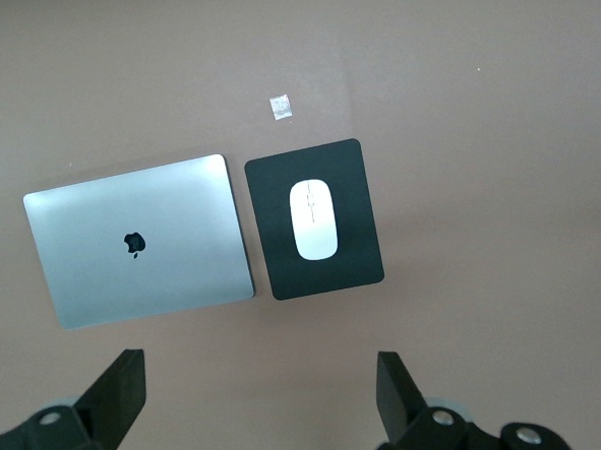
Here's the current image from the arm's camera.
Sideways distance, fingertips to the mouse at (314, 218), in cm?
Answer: right: 4.8 cm
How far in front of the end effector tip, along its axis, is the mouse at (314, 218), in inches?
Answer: 15.4 in
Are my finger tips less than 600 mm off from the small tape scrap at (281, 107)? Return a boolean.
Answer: true
